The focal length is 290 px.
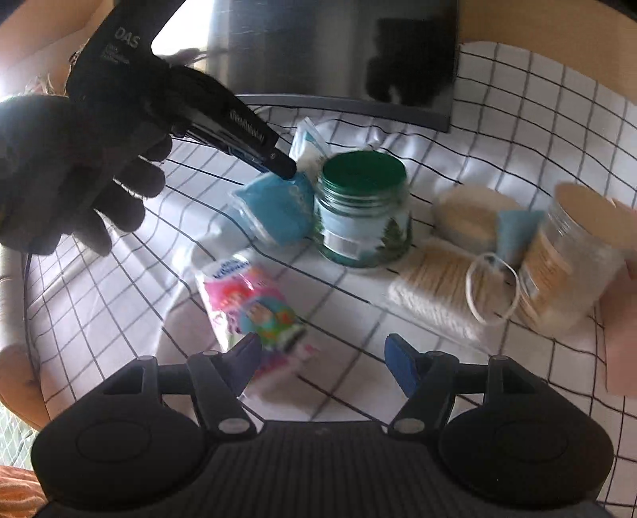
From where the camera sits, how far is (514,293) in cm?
20.7

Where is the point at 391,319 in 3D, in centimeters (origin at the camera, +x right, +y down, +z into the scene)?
(5.2, 3.7, 21.3)

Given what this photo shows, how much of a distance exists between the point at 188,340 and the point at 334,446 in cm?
18.7

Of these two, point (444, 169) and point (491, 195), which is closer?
point (491, 195)

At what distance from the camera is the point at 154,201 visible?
12.71 inches

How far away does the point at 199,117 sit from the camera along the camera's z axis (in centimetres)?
14.2

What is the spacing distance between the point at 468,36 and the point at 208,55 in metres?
0.37

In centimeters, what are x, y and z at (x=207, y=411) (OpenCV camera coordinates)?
(-2.6, 3.3, 6.0)

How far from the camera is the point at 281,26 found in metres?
0.27

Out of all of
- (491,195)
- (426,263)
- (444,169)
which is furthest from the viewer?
(444,169)

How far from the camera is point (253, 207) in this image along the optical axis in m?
0.23

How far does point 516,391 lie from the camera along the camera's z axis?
0.214 ft

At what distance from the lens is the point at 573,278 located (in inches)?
5.67

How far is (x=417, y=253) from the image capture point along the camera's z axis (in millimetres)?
236

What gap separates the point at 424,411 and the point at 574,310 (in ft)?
0.62

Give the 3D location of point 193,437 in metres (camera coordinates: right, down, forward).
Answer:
(-0.026, 0.035, 0.051)

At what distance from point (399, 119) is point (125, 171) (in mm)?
249

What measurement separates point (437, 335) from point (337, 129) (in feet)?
0.97

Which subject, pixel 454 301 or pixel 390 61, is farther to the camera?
pixel 390 61

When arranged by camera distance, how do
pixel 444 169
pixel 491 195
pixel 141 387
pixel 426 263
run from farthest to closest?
pixel 444 169
pixel 491 195
pixel 426 263
pixel 141 387

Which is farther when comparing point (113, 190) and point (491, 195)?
point (491, 195)

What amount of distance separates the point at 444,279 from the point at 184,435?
0.20 m

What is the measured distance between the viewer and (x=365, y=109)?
11.08 inches
